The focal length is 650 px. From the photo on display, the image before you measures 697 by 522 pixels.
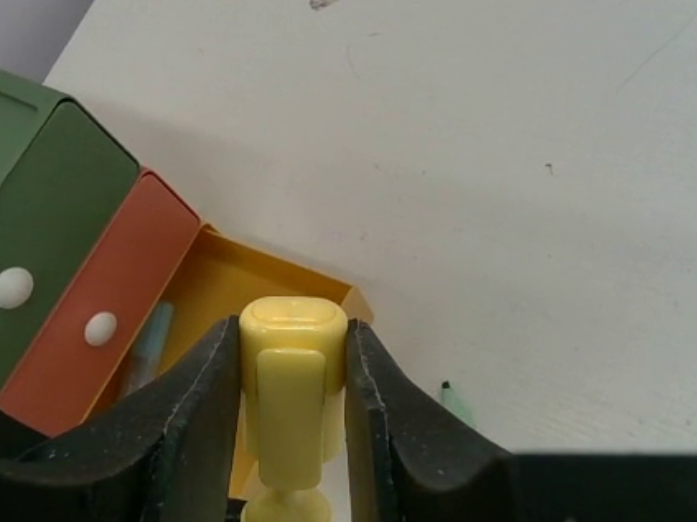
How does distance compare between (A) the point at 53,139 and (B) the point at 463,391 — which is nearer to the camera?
(A) the point at 53,139

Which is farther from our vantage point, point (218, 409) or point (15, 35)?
point (15, 35)

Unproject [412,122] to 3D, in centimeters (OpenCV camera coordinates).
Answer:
(5.0, -10.8, 50.6)

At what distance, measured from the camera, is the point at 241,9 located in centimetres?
60.8

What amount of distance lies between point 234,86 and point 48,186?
28.9 centimetres

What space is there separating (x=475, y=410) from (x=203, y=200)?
0.276m

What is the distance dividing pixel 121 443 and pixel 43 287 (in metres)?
0.284

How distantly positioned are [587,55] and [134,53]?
41.6 cm

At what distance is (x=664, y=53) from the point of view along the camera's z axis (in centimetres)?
47.0

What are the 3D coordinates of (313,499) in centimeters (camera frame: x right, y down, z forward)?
(-0.9, 6.2, 16.6)

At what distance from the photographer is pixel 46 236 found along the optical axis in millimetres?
321

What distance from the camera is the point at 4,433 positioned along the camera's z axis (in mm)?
154

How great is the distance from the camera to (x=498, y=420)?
1.324 feet

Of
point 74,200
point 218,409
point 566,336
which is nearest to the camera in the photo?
point 218,409

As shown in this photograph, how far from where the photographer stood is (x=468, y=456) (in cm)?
7.5

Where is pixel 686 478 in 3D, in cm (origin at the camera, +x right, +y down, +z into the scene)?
(1.8, 1.1, 3.4)

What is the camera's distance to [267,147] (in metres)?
0.535

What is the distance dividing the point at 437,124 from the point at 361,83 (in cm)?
8.0

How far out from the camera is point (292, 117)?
541 millimetres

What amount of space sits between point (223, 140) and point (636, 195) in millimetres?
326

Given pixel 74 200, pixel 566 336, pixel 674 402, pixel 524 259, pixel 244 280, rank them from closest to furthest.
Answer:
pixel 74 200, pixel 674 402, pixel 566 336, pixel 524 259, pixel 244 280

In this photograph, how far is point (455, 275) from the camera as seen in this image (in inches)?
17.63
